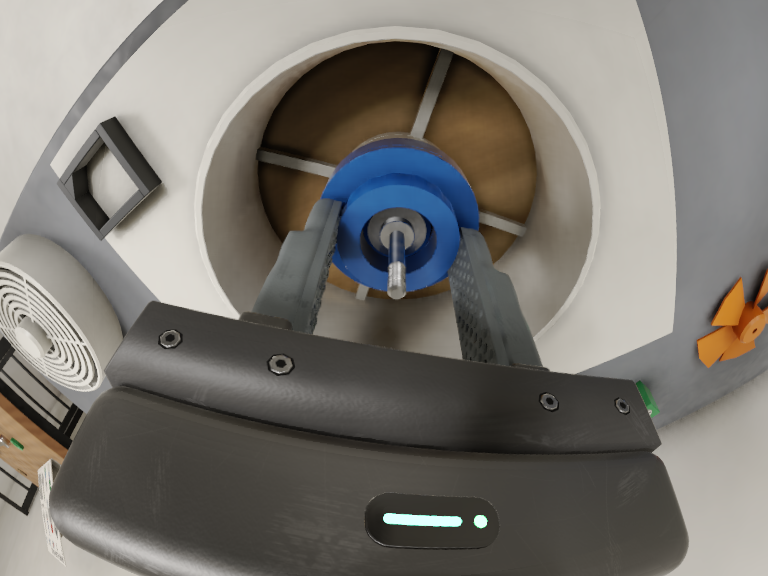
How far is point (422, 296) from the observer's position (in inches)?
9.12

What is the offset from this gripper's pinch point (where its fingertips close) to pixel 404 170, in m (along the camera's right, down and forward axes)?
(0.002, -0.023, -0.014)

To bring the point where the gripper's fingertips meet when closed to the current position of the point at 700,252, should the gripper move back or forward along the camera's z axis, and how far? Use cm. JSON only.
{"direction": "forward", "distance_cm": 6.9}

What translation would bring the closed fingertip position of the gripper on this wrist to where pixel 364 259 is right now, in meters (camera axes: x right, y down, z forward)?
(-0.013, 0.011, -0.005)

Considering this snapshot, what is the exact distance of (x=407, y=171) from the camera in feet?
0.450

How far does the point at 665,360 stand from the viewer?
297mm

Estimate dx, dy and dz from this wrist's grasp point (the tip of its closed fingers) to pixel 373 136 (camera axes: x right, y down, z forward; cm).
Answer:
(-1.1, -5.2, 2.1)

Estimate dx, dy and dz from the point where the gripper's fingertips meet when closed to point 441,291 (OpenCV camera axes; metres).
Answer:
(0.030, 0.024, 0.078)

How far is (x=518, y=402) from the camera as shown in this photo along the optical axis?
0.063 metres

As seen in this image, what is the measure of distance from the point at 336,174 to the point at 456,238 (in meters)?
0.053

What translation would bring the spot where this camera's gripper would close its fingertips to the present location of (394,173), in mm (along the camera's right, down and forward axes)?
(-1, -22, -14)

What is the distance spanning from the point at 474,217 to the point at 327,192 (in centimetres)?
6.1

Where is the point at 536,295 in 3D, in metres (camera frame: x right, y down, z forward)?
(0.073, 0.004, 0.168)

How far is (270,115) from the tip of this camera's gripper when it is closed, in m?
0.088

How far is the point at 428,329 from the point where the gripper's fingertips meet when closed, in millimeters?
76

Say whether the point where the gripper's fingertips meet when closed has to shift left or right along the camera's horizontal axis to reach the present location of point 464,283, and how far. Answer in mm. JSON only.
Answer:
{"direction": "right", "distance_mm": 23}

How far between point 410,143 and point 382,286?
2.34 inches

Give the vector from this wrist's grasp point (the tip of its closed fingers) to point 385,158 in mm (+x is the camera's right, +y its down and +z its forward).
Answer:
(-5, -27, -17)

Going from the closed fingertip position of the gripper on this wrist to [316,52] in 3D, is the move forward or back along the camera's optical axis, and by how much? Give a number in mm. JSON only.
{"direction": "back", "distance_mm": 60}

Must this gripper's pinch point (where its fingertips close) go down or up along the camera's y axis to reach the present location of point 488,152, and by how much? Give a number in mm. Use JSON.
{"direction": "up", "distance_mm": 46}
